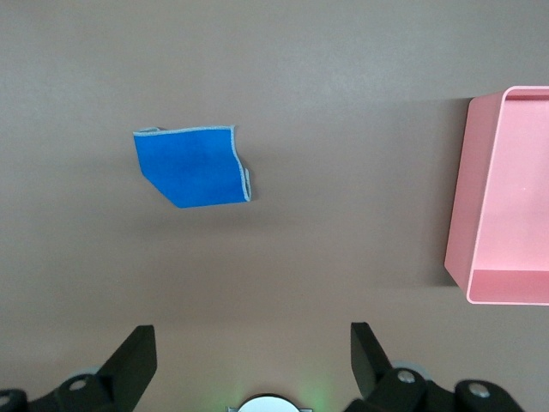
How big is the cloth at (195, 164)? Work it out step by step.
True span: about 17.2 cm
Opposite edges: (140, 170), (240, 161)
Span in the image = sqrt((240 - 140)^2 + (170 - 161)^2) = 100 px
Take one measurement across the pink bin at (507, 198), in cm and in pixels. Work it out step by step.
True span: about 31.4 cm
Opposite edges: (496, 93), (496, 304)
Span in the image = 304 - 93 = 211 px
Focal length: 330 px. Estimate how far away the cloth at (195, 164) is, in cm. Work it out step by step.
Depth = focal length * true span / span in the image = 330 * 17.2 / 100 = 56.8 cm
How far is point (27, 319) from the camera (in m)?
0.67
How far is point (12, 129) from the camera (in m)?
0.57
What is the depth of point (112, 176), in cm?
58.4
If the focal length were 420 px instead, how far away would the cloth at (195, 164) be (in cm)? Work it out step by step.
Depth = focal length * true span / span in the image = 420 * 17.2 / 100 = 72.2 cm
